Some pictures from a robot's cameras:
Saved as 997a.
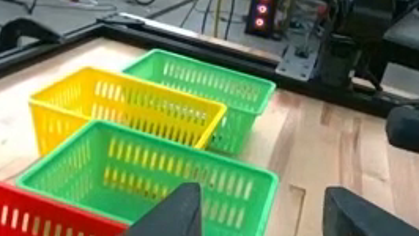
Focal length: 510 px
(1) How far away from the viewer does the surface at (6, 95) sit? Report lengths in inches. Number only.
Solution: 22.2
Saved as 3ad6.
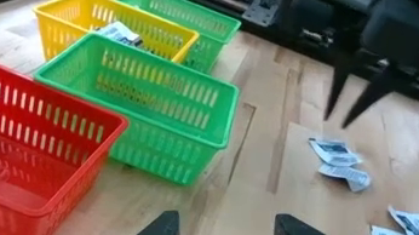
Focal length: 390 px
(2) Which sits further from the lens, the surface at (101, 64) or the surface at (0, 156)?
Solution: surface at (101, 64)
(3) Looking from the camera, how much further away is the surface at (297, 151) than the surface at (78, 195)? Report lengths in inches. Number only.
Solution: 7.0
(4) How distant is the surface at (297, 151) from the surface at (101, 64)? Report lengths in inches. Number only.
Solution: 9.2
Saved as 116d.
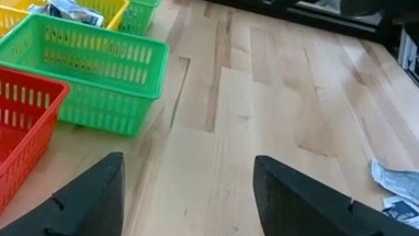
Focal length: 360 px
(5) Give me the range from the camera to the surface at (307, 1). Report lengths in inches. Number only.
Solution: 30.8
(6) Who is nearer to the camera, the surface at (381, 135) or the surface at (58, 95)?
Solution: surface at (58, 95)
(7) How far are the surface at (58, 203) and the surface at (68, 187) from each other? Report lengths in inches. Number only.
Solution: 0.4
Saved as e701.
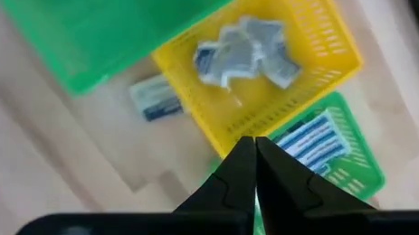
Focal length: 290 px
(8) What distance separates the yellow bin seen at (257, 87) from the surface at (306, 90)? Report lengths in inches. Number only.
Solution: 2.1
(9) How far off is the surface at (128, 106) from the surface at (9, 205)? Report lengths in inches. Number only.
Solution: 5.6
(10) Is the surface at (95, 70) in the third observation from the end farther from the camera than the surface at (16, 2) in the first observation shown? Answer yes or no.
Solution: No.
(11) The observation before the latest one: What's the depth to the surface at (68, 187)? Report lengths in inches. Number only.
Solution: 3.1
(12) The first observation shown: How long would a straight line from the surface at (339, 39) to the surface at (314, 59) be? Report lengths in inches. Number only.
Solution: 4.0
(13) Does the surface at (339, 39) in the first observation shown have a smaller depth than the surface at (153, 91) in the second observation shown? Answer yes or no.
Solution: No.
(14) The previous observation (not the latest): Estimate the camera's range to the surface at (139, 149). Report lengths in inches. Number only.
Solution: 13.1
